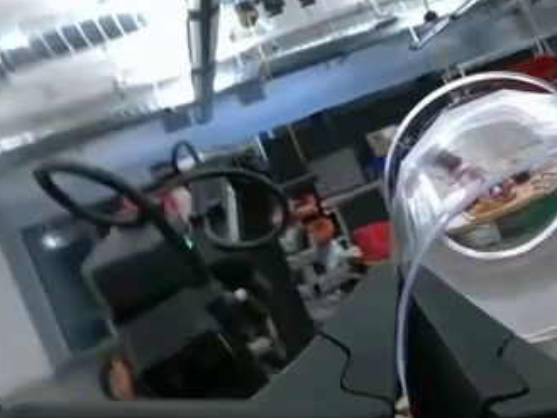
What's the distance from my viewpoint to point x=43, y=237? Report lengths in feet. Maybe 16.9 ft.
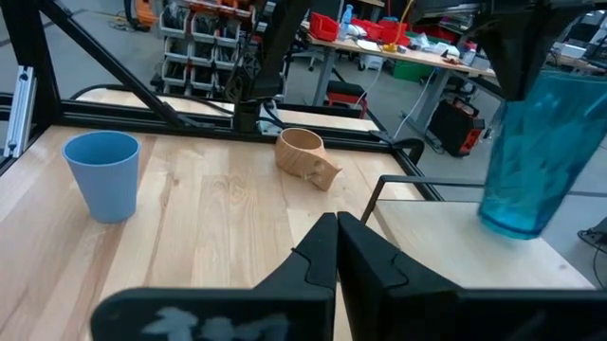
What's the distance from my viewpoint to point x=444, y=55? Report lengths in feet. Maybe 8.9 ft.
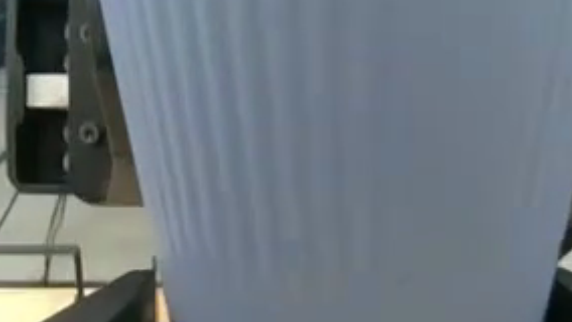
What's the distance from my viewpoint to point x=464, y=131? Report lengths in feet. Maybe 0.2 ft.
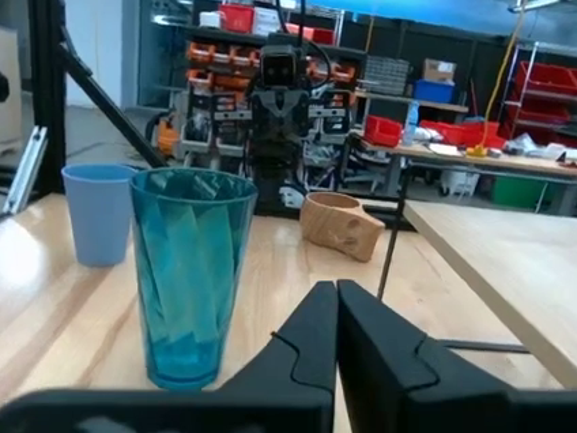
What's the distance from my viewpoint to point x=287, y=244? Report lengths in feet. Maybe 2.1 ft.
